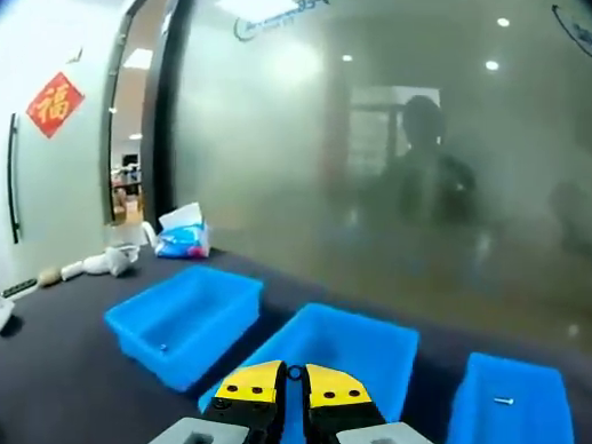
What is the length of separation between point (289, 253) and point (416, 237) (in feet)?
0.744

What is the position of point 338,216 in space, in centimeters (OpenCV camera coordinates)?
(6.6, -0.8, 37.0)

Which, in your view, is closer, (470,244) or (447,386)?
(447,386)

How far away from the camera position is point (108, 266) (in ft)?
1.228

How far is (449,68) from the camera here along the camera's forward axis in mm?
226

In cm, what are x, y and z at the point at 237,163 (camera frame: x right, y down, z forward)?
(-12.0, -12.3, 48.1)

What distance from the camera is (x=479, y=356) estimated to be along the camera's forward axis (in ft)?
0.475

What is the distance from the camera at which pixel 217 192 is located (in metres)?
0.535

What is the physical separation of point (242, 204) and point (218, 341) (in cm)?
32.0

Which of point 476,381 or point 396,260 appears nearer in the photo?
point 476,381

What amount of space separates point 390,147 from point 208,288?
1.058ft

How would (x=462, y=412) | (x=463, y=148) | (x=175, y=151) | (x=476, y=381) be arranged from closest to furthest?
1. (x=462, y=412)
2. (x=476, y=381)
3. (x=463, y=148)
4. (x=175, y=151)

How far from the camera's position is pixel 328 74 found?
0.332 metres

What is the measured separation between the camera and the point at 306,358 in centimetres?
22.1

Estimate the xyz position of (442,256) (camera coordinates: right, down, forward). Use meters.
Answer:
(0.200, 0.043, 0.284)

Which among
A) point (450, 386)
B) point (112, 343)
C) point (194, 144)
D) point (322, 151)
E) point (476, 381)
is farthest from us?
point (194, 144)

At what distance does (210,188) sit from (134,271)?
0.855 ft

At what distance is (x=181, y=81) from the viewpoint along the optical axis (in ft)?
1.881

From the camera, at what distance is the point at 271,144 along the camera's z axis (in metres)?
0.420

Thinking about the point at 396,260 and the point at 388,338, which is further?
the point at 396,260

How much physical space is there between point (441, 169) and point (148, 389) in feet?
1.367

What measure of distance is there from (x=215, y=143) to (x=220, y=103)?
9.5cm

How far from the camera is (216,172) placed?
52.6cm
